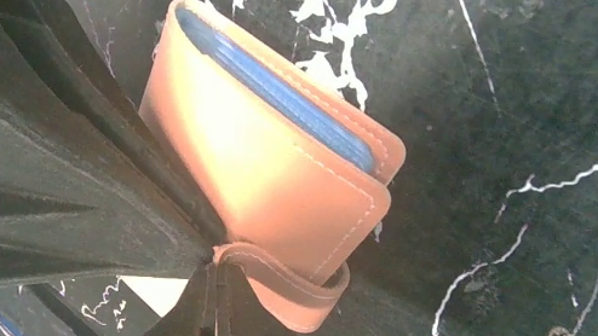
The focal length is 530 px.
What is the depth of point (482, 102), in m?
0.111
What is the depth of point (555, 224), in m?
0.113
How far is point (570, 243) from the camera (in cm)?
11.2
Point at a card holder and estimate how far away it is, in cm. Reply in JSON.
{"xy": [291, 158], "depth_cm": 12.9}
